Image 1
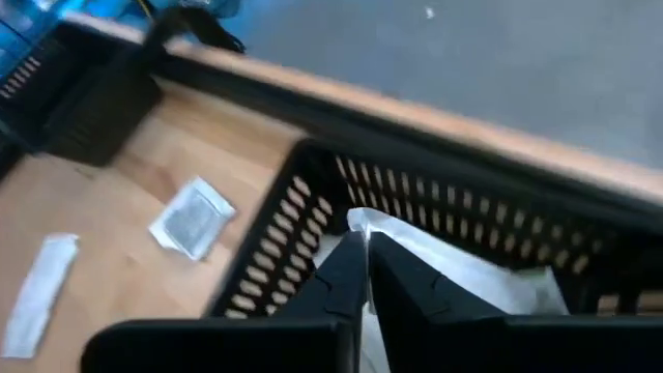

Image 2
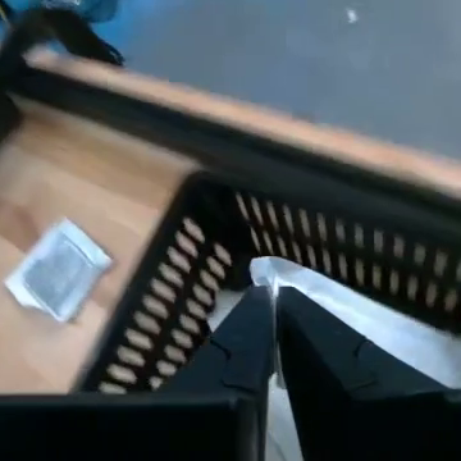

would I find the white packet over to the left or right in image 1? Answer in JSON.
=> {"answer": "left"}
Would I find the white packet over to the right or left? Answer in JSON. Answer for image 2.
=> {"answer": "left"}
